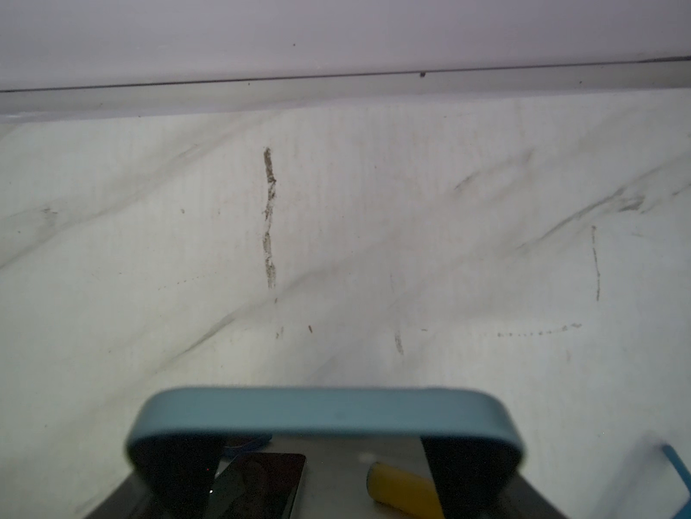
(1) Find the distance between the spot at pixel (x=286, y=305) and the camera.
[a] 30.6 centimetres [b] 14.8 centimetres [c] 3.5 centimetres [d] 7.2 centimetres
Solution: b
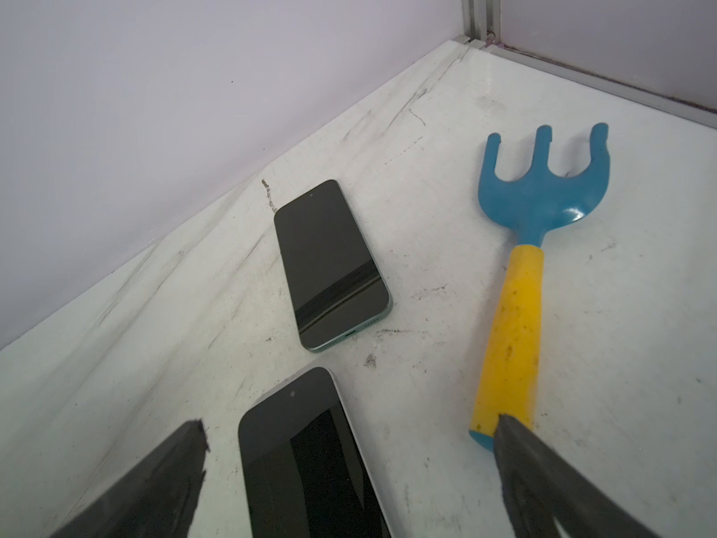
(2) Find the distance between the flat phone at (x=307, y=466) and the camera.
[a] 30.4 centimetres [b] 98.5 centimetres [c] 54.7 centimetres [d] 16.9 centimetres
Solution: d
